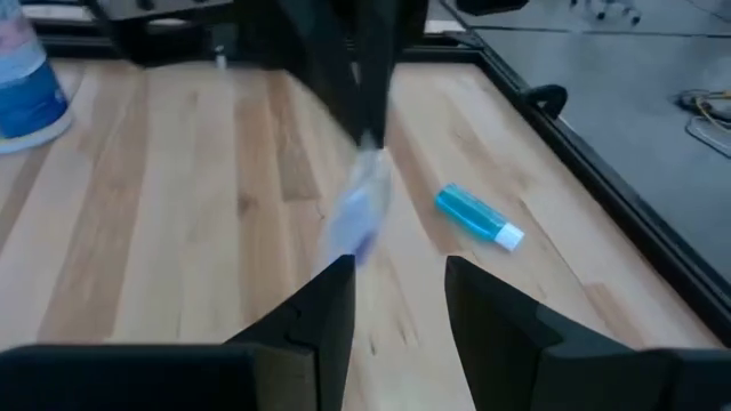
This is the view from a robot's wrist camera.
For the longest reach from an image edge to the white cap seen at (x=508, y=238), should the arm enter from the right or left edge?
left
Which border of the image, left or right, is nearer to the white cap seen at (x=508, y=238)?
right
